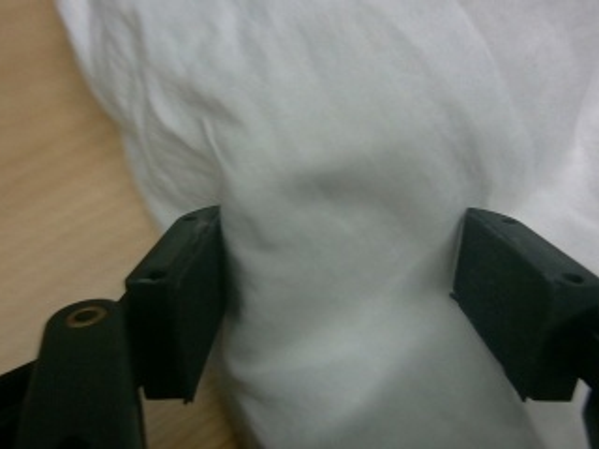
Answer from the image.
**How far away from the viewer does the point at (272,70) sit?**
11.6 centimetres.

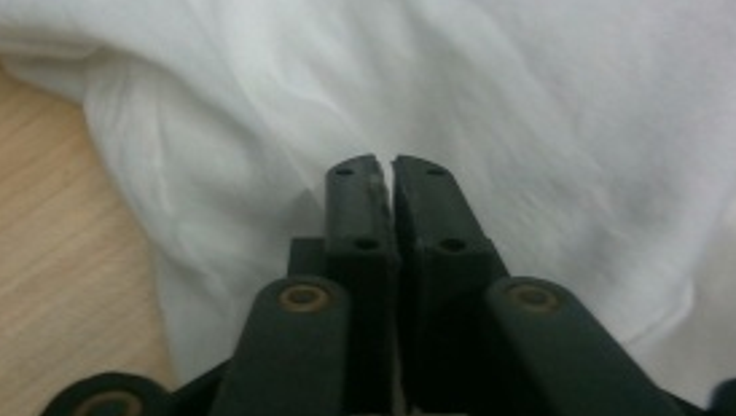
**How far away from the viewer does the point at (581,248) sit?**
10.1 centimetres.

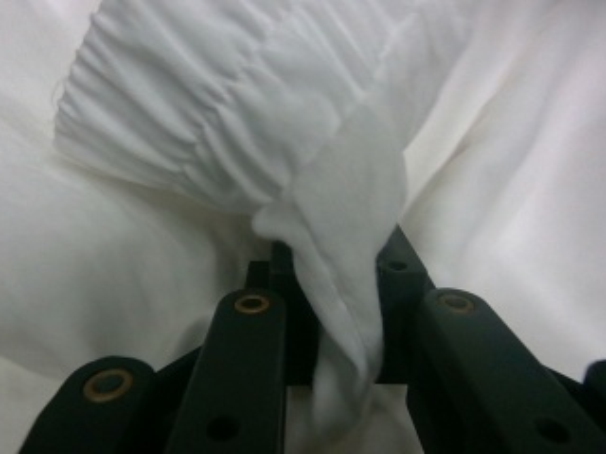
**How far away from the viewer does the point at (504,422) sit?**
5.0 centimetres.

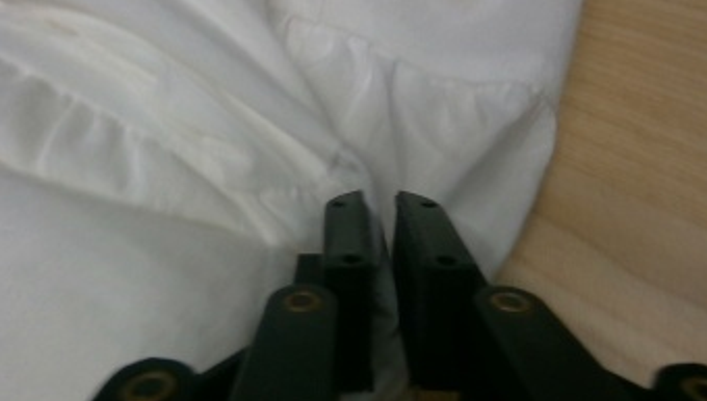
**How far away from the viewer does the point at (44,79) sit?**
15.0 centimetres.

